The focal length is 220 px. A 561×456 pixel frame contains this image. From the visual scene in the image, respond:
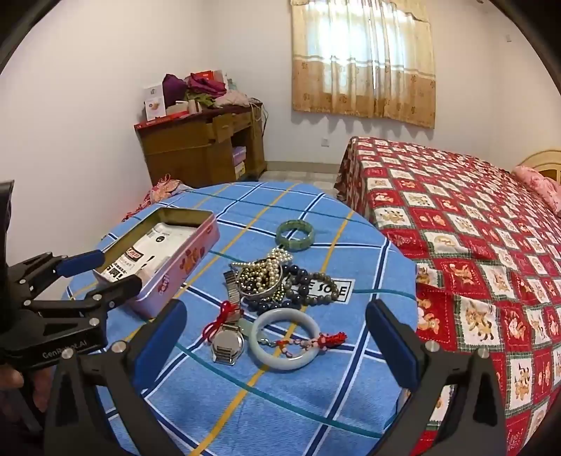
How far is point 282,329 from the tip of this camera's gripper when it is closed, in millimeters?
108

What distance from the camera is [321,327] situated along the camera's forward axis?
0.698 feet

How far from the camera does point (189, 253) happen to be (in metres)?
0.291

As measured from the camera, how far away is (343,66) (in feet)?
4.727

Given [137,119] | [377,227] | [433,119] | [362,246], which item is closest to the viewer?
[362,246]

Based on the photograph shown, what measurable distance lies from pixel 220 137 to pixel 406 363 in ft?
4.430

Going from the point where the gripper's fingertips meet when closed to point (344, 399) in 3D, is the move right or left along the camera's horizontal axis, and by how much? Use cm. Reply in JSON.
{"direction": "right", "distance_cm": 5.7}

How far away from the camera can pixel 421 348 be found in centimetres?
6.1

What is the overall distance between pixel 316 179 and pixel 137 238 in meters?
1.980

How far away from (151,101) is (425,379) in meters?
1.605

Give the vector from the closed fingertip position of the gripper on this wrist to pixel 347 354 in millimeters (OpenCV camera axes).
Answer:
(67, 70, 41)

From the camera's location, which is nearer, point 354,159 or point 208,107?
point 354,159

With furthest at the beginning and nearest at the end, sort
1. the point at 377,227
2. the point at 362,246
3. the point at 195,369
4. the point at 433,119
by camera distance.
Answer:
the point at 433,119, the point at 377,227, the point at 362,246, the point at 195,369

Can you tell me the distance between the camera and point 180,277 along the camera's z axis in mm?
275

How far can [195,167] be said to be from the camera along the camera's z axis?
49.26 inches

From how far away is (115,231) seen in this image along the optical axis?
396 millimetres

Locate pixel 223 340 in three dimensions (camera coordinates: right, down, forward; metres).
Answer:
(-0.052, 0.105, 0.200)

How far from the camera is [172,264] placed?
0.260 m

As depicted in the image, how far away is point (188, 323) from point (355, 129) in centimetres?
223.2

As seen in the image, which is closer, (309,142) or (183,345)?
(183,345)

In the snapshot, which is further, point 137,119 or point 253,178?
point 253,178

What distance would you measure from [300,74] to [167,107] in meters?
1.272

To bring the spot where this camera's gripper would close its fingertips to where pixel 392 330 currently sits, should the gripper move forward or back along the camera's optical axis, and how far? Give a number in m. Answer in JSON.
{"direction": "back", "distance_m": 0.053}

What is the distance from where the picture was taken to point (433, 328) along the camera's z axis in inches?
7.44

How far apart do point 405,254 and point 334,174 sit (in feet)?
6.775

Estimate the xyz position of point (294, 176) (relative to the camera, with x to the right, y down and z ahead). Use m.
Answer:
(0.213, -0.656, 2.174)

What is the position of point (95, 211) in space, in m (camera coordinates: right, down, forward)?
(-1.066, -0.166, 0.948)
